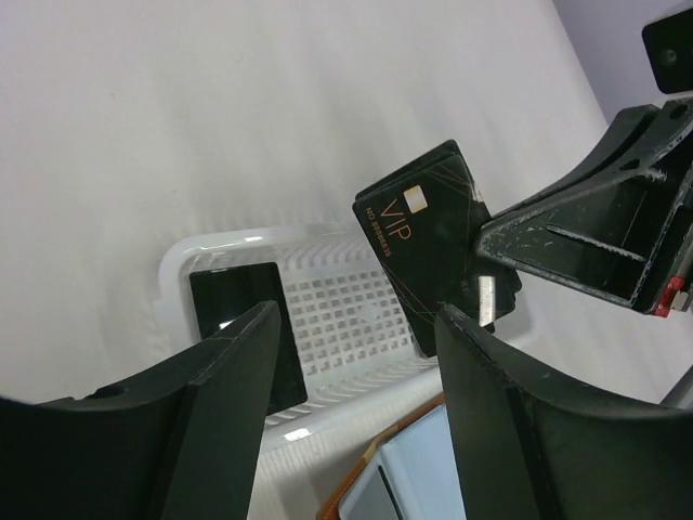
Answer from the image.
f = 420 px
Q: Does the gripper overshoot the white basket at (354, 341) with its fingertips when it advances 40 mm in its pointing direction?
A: no
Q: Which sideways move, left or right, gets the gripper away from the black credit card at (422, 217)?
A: left
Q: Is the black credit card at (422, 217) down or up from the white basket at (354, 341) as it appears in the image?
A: up
